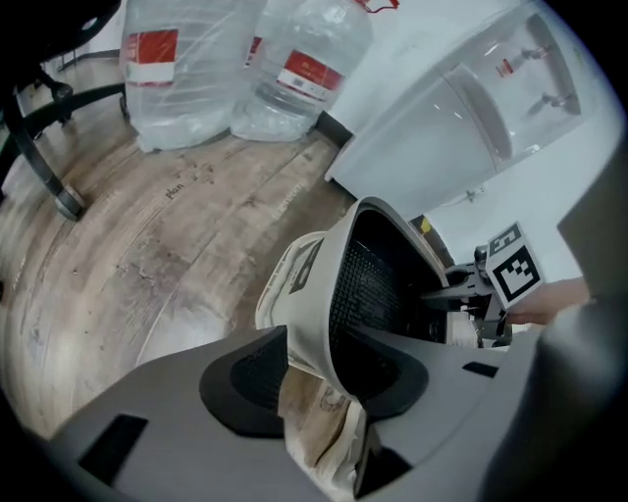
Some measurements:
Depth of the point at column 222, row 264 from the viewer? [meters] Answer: 0.220 meters.
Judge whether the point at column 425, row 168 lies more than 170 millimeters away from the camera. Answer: Yes.
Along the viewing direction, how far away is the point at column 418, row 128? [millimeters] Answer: 223 millimeters.
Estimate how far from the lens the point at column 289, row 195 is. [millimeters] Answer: 336 millimeters.
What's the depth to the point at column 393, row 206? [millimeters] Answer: 409 millimeters.
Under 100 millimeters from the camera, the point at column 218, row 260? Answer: No.
